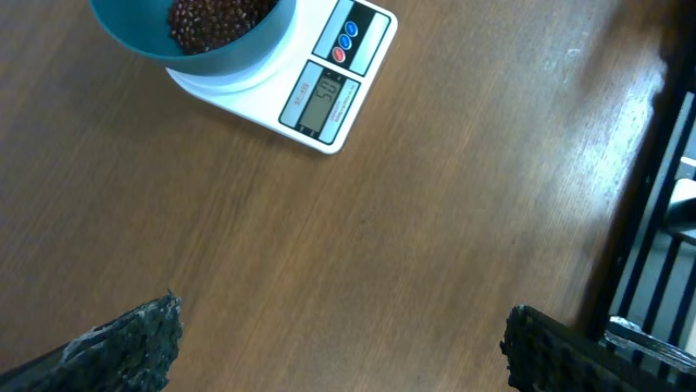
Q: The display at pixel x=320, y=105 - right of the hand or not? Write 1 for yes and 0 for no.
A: 0
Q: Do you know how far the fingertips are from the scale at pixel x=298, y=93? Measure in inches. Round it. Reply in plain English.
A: The scale at pixel x=298, y=93 lies roughly 11 in from the fingertips.
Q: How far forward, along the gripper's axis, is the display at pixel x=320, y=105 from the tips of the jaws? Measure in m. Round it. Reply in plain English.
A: The fingertips would draw even with the display at pixel x=320, y=105 after a forward move of 0.26 m.
